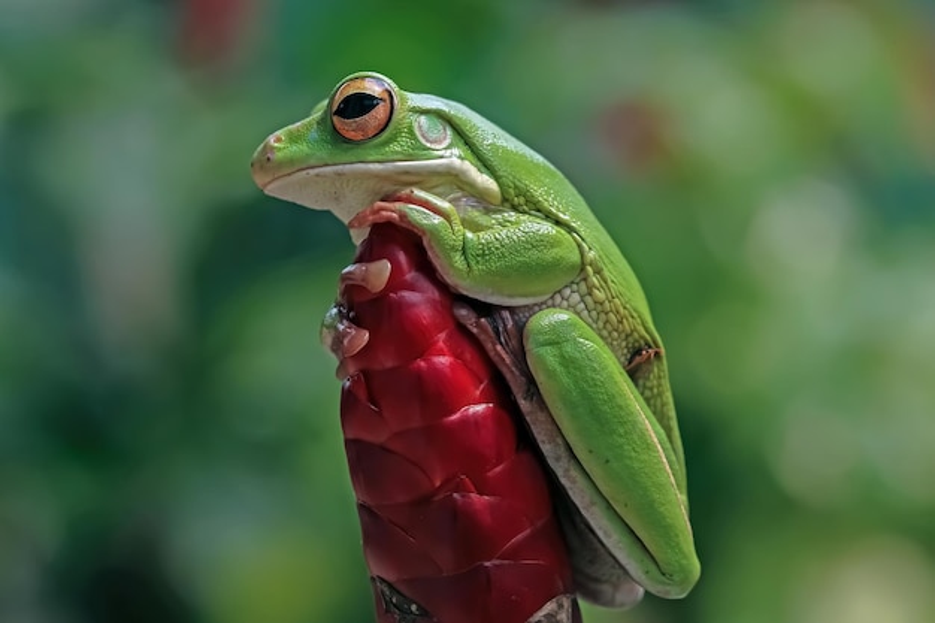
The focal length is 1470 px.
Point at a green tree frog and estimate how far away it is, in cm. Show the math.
Location: (533, 302)
Opposite edges: (354, 78), (699, 571)
Size in pixels = sqrt((699 - 354)^2 + (571 - 78)^2) = 602 px
Actual size ≈ 8.2 cm
Distance from the camera = focal length * actual size / size in pixels = 1470 * 8.2 / 602 = 20.0 cm
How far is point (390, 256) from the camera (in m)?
0.189
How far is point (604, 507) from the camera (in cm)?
19.5
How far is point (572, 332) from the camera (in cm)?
19.6
